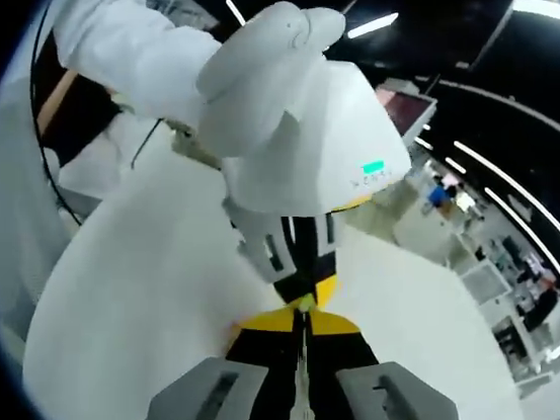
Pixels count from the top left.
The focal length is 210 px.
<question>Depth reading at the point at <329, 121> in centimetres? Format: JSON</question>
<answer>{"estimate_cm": 5.6}</answer>
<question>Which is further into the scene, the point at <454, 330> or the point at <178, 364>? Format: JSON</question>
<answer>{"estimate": "point at <454, 330>"}</answer>
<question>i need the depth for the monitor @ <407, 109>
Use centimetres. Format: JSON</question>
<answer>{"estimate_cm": 42.8}</answer>
